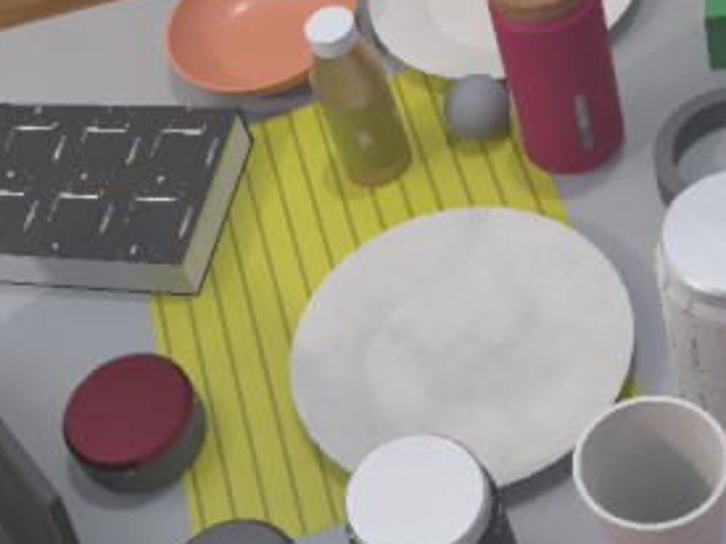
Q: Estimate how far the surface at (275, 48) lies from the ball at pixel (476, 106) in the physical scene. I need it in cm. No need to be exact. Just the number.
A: 19
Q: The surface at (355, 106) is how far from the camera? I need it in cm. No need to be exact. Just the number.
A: 102
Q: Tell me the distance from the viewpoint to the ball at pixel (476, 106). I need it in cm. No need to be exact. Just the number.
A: 106
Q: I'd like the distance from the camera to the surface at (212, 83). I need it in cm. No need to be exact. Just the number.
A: 116
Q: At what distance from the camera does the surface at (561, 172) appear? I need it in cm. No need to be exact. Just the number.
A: 104
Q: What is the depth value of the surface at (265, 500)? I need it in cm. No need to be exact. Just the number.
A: 96
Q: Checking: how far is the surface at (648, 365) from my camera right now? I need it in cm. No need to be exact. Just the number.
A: 96
